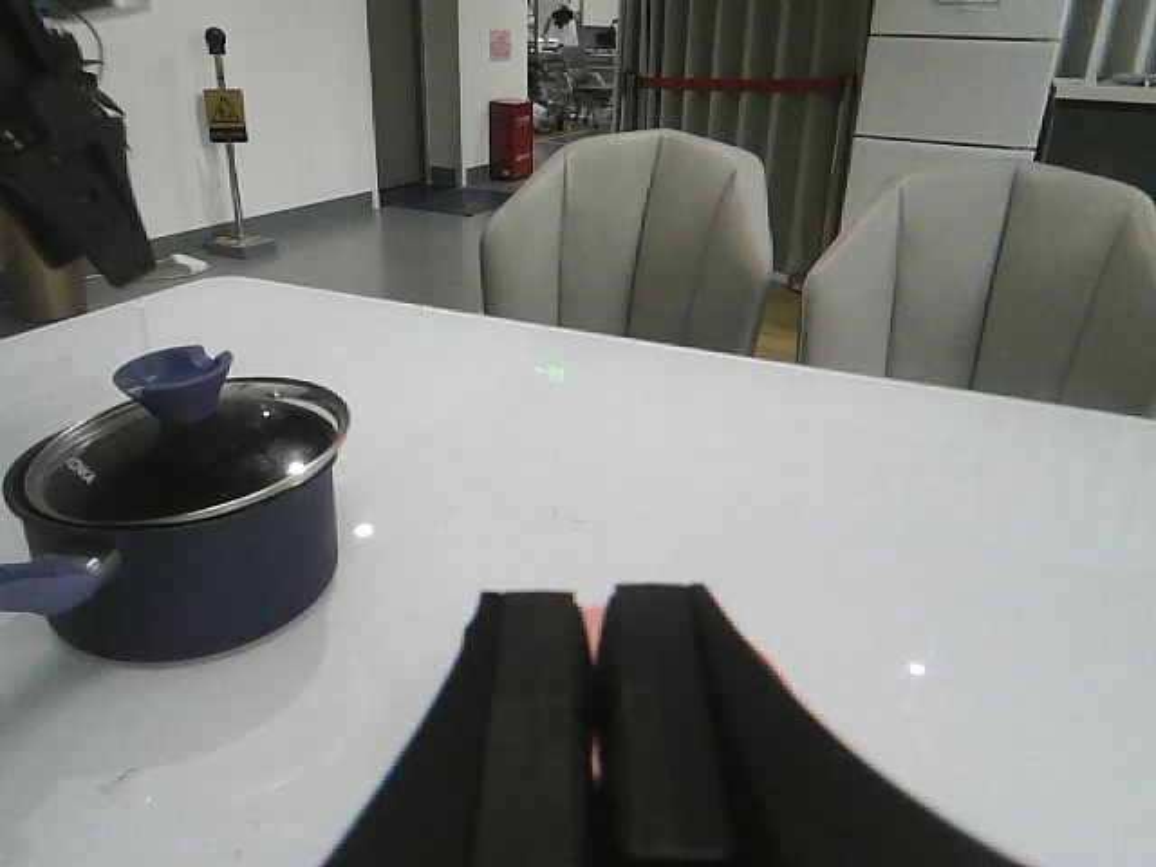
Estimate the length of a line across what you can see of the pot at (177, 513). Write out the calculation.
Actual size ≈ 16.9 cm
Opposite edges: (159, 659), (184, 348)
Apparent size = sqrt((184 - 159)^2 + (659 - 348)^2) = 312 px
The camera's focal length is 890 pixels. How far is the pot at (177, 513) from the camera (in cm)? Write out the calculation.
Distance = focal length * actual size / apparent size = 890 * 16.9 / 312 = 48.2 cm
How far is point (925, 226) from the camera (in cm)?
126.5
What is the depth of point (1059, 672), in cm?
48.9
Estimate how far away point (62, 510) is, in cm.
44.2
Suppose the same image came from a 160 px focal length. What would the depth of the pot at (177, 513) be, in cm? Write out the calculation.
Distance = focal length * actual size / apparent size = 160 * 16.9 / 312 = 8.7 cm
